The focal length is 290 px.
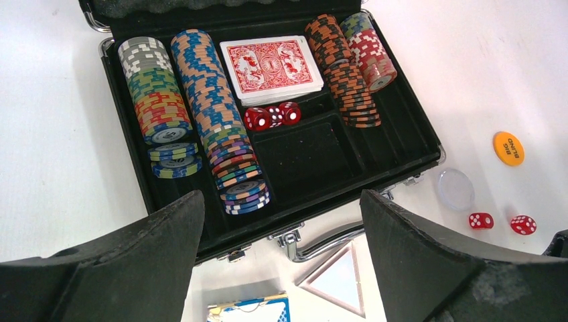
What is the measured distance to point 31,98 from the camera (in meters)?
0.25

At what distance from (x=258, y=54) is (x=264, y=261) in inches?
7.96

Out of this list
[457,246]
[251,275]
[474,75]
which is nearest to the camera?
[457,246]

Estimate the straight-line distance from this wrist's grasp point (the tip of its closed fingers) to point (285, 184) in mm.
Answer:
128

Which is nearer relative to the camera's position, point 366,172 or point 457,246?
point 457,246

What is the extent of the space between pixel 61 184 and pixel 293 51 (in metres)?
0.25

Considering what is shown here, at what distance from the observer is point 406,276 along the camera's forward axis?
0.305 ft

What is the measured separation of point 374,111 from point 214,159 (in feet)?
0.55

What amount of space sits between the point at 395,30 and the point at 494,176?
238 millimetres

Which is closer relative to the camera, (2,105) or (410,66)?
(2,105)

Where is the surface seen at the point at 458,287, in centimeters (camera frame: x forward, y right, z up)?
(6.5, 4.0, -2.9)

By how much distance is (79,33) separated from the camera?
0.28 m

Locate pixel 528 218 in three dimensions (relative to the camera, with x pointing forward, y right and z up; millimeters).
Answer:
(344, 293, -67)

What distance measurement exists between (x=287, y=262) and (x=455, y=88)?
337 millimetres

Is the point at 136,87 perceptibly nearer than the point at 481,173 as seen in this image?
Yes

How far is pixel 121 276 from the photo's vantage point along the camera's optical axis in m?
0.07

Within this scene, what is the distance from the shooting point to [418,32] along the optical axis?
41.6 cm

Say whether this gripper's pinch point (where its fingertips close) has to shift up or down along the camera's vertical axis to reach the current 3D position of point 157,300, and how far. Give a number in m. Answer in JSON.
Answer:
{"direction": "down", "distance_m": 0.027}

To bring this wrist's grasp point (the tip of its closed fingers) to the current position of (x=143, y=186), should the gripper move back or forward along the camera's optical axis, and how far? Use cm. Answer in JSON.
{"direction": "forward", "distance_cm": 7.1}

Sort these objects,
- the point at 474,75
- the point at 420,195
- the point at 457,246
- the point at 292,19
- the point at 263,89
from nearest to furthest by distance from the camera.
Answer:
the point at 457,246, the point at 263,89, the point at 292,19, the point at 420,195, the point at 474,75

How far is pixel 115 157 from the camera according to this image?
252mm

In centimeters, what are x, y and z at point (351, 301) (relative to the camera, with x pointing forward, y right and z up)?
(27.0, 6.2, -13.1)

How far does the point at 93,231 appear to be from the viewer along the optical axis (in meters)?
0.23

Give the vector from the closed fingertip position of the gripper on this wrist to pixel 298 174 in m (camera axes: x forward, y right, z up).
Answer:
(0.138, 0.014, 0.005)

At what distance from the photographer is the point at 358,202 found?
0.30 meters

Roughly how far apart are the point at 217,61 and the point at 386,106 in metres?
0.20

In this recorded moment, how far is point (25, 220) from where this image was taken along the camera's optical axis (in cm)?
22.0
